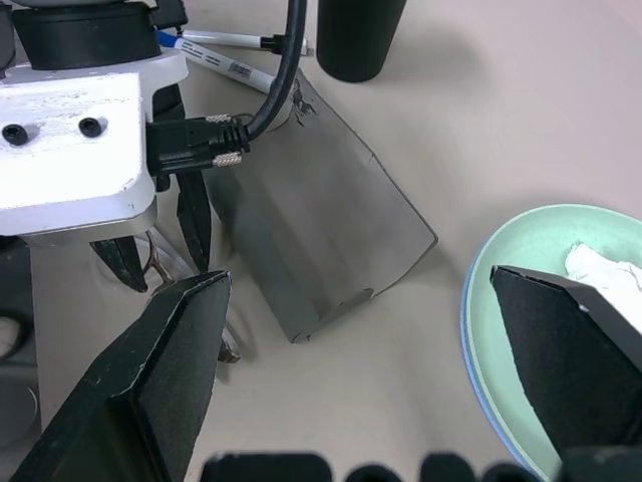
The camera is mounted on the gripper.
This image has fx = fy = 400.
**Along the viewing direction, how far away is the grey case at (321, 241)? Tell me briefly.**
Close to 25.3 centimetres.

**Along the viewing direction, how far away is the spot at pixel (591, 342)? Tell me briefly.**
Close to 6.7 centimetres.

**Along the viewing direction, how far away is the spot at pixel (154, 244)? Tell me briefly.**
Close to 23.6 centimetres.

**Along the viewing direction, how far away is the spot at pixel (54, 129)? Tell me briefly.**
Close to 10.9 centimetres.

**Along the viewing direction, how far away is the spot at pixel (215, 250)? Tell me briefly.**
Close to 24.6 centimetres.

